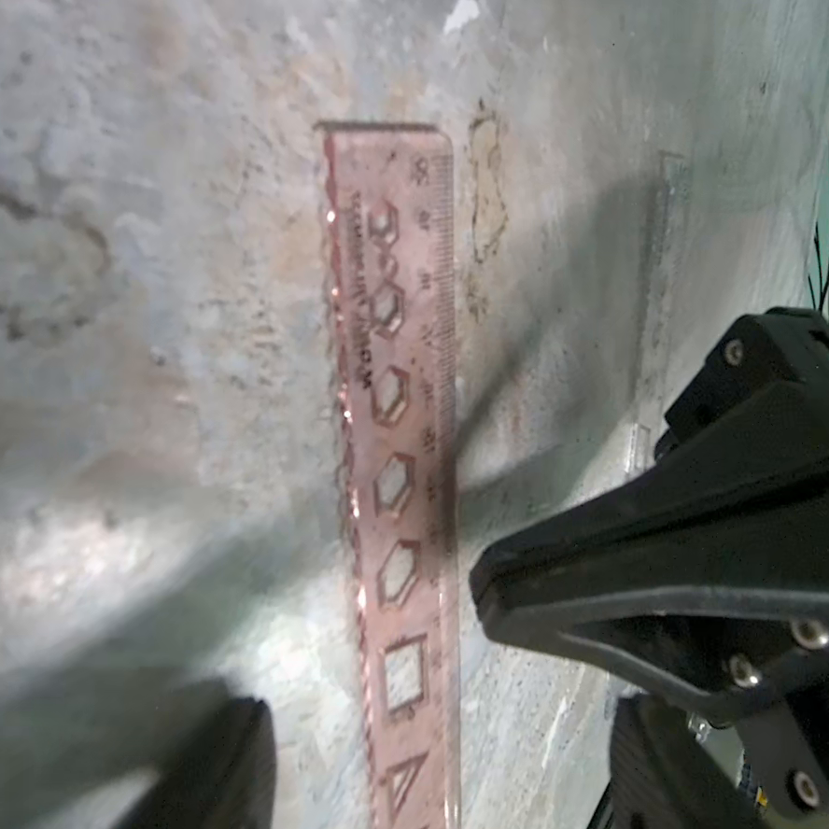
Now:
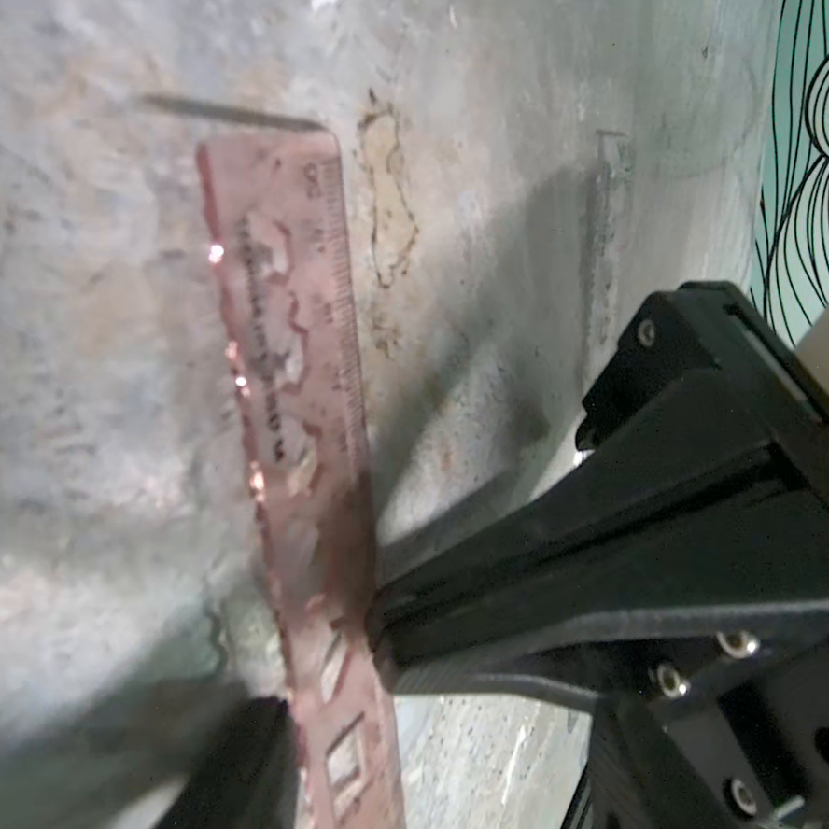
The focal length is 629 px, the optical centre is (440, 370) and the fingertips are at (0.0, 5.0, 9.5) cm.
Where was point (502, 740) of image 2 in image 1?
[545, 704]
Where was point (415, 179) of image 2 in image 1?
[508, 176]
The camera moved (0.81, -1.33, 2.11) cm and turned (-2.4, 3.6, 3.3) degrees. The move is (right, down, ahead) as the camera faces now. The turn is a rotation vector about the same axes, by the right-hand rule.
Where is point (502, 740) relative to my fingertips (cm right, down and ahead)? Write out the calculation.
In image 1: (545, 704)
Lens distortion: small
Without the rotation = (545, 704) rotated by (2.4, -3.6, -3.3) degrees = (521, 663)
Shift in y = 663 − 740 = -77 px
Pixels from centre = 663 − 370 = 293 px
Depth = (focal length × move down − pixels from centre × move ahead) ÷ shift = (629 × (-1.33) − 293 × 2.11) ÷ (-77) = (-836.57 − 618.23) ÷ (-77) = -1454.8 ÷ (-77) = 18.9 cm
Right of the camera ≈ 1.9 cm
Down from the camera ≈ 10.4 cm
Offset = (right, down, depth) − fingertips = (1.9, 10.4, 18.9) − (0.0, 5.0, 9.5) = (1.9, 5.4, 9.4) cm
Is that point where the fingertips would close? no
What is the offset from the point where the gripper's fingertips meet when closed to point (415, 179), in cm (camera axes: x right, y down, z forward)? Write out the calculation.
In image 1: (508, 176)
Lens distortion: small
Without the rotation = (508, 176) rotated by (2.4, -3.6, -3.3) degrees = (457, 145)
Shift in x = 457 − 415 = 42 px
Pixels from centre = 457 − 440 = 17 px
Depth = (focal length × move right − pixels from centre × move ahead) ÷ shift = (629 × 0.81 − 17 × 2.11) ÷ 42 = (509.49 − 35.87) ÷ 42 = 473.62 ÷ 42 = 11.3 cm
Right of the camera ≈ -0.4 cm
Down from the camera ≈ -3.2 cm
Offset = (right, down, depth) − fingertips = (-0.4, -3.2, 11.3) − (0.0, 5.0, 9.5) = (-0.4, -8.2, 1.8) cm
Is that point where the fingertips would close? no
